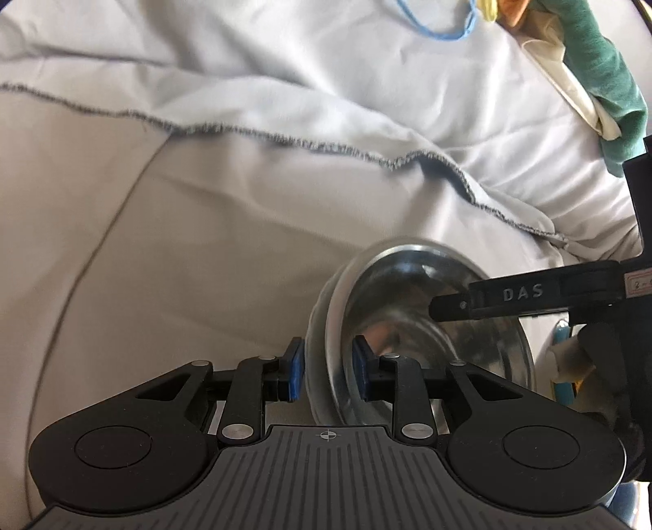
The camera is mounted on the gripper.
1. Locate a pale grey sheet and estimate the distance from the camera (inches).
column 204, row 245, 8.6 in
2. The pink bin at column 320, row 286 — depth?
No pink bin in view, so I can't say.
3. If I'm looking through this camera, how far away is the spot at pixel column 197, row 191?
About 9.7 in.
